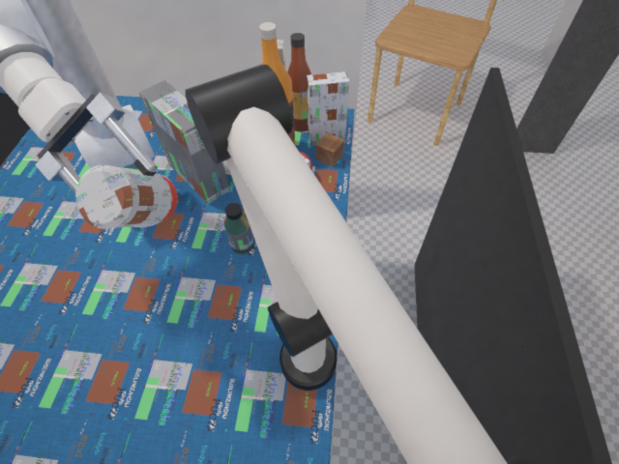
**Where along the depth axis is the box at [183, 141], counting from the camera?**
The camera is 0.743 m from the box at [183, 141].

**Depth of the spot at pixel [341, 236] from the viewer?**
Somewhere near 0.300 m.

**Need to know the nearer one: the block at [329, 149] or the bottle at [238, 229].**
It looks like the bottle is nearer.

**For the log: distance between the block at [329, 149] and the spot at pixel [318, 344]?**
~0.497 m

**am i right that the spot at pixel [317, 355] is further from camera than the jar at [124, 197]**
Yep.

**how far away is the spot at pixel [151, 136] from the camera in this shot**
That's 1.007 m.

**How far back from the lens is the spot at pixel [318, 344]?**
It's about 0.542 m away.

